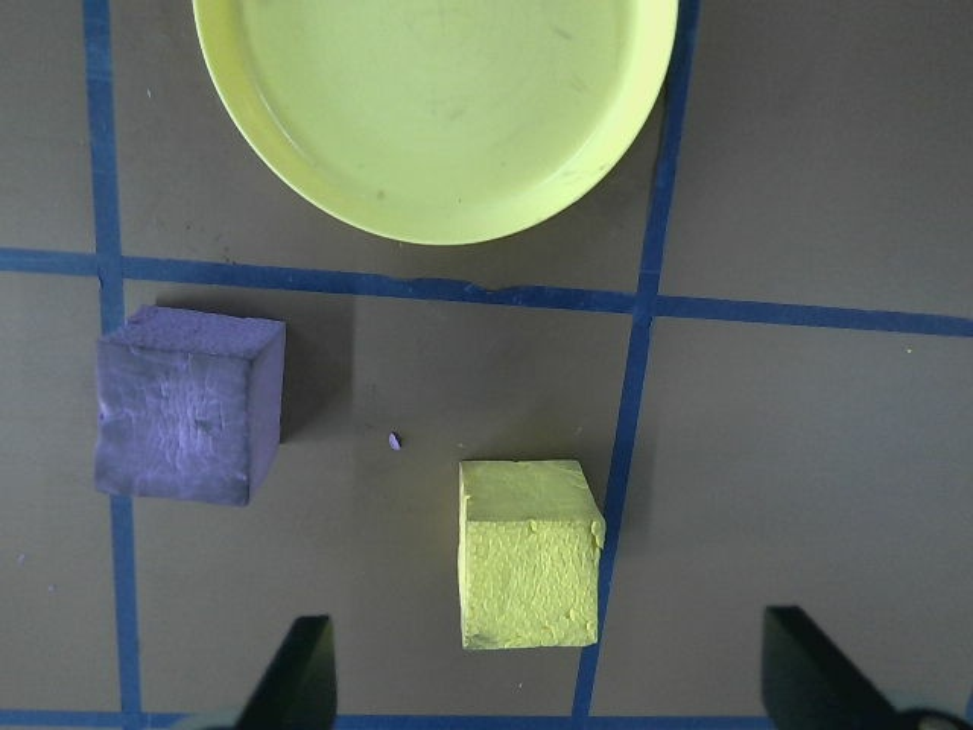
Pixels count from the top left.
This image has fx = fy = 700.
Question: If this photo were rotated 180 degrees, which side of the small yellow foam-like cube located at (529, 555) would the small pale purple foam-like cube located at (186, 403) be on: right or left?
A) right
B) left
Answer: A

Question: If a box is put right beside the small yellow foam-like cube located at (529, 555) on its left-hand side in the picture, is it horizontally closer to the small pale purple foam-like cube located at (186, 403) than the small yellow foam-like cube located at (529, 555) is?
A) yes
B) no
Answer: A

Question: If you rotated this photo by 180 degrees, would the small pale purple foam-like cube located at (186, 403) be the lower of the two, compared with the small yellow foam-like cube located at (529, 555)?
A) yes
B) no
Answer: A

